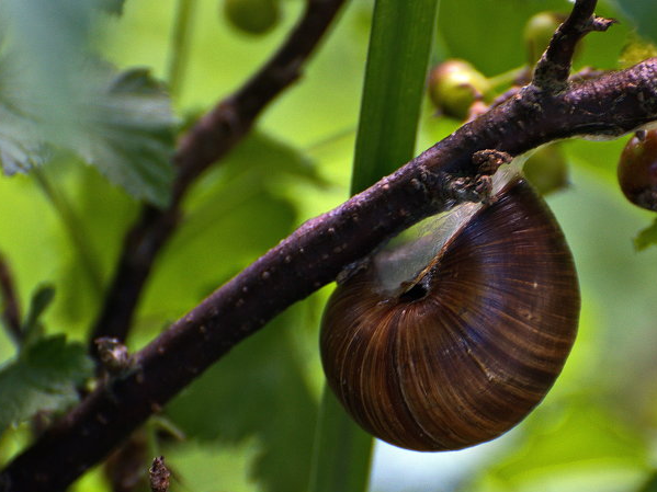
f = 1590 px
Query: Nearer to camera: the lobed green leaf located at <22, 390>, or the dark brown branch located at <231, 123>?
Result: lobed green leaf
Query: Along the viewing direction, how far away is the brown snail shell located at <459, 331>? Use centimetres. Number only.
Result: 21.2
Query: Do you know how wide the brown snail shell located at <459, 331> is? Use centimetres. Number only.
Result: 3.7
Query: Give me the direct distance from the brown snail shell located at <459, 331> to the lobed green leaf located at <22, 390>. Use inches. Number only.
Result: 2.7
